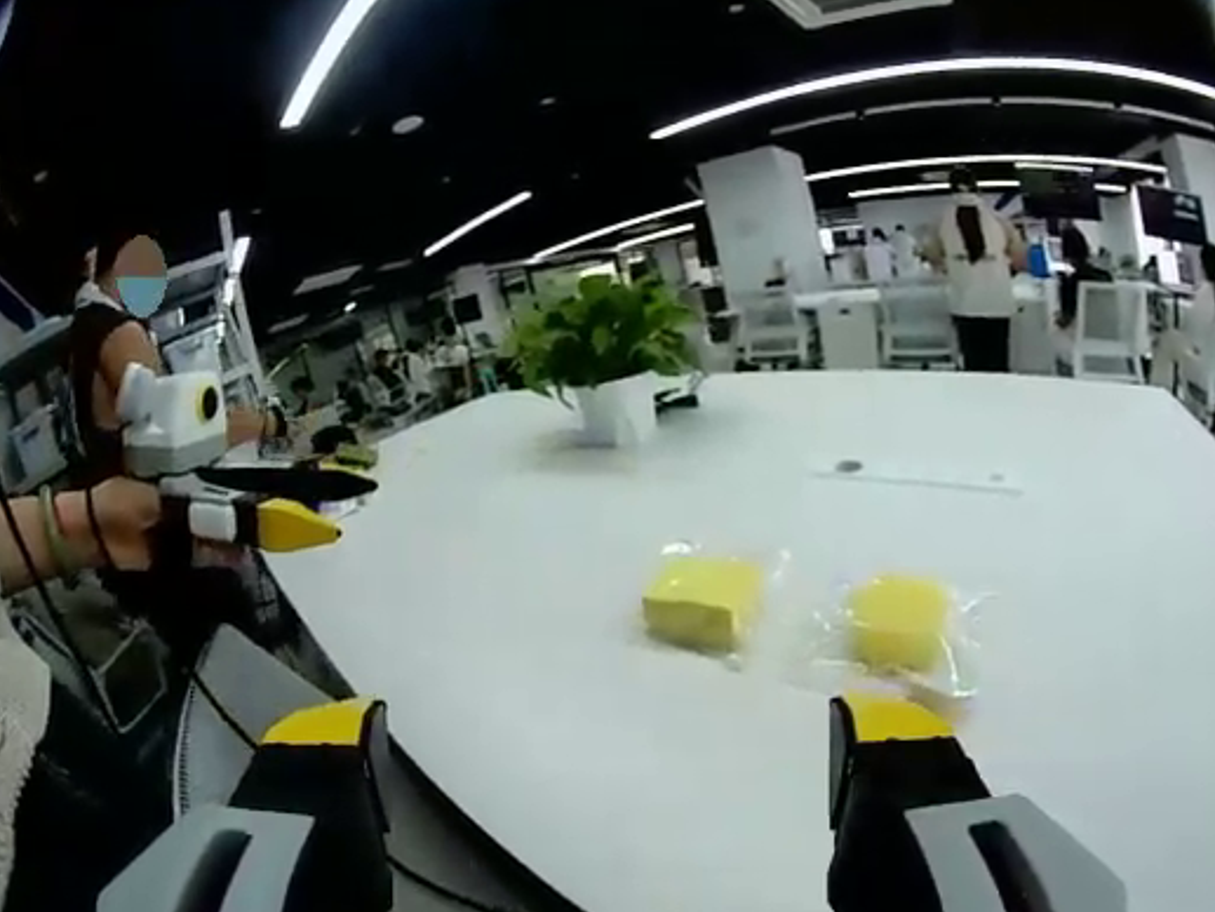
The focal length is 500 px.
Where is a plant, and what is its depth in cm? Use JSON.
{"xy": [607, 332], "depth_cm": 80.6}
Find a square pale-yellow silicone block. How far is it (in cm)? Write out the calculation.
Position in the image: (701, 602)
Opposite edges: (645, 595), (757, 609)
Size in pixels = sqrt((757 - 645)**2 + (609 - 595)**2) = 113 px
True size ~ 9.4 cm
Distance = focal length * true size / size in pixels = 500 * 9.4 / 113 = 41.6 cm
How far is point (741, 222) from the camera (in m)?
4.630
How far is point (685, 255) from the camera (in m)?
5.277
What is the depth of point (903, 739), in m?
0.079
